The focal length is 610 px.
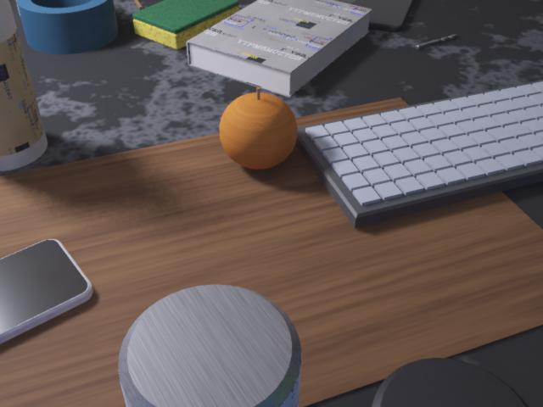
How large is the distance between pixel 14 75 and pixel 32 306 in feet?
0.650

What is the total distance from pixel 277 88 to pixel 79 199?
0.787 ft

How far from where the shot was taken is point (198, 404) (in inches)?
8.84

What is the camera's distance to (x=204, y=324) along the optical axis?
25.4 cm

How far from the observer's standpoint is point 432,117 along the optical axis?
0.558 metres

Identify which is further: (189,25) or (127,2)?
(127,2)

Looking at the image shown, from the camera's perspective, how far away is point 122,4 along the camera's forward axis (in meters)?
0.804

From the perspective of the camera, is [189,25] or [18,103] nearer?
[18,103]

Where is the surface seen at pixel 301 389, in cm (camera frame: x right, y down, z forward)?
(1.8, 10.9, 35.6)

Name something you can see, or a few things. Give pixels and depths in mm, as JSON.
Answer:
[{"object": "keyboard", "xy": [428, 153], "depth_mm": 514}, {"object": "book", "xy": [279, 41], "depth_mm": 656}, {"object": "sponge", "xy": [181, 19], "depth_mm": 704}]

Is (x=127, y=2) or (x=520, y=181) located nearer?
(x=520, y=181)

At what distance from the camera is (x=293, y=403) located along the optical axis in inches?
9.67

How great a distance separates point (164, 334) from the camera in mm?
249

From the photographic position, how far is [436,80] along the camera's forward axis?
65.1 cm

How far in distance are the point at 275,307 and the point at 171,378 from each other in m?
0.054

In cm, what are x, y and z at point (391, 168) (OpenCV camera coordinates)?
(9.8, -2.9, 49.7)

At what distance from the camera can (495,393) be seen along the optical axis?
317 millimetres

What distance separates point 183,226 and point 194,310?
0.690ft
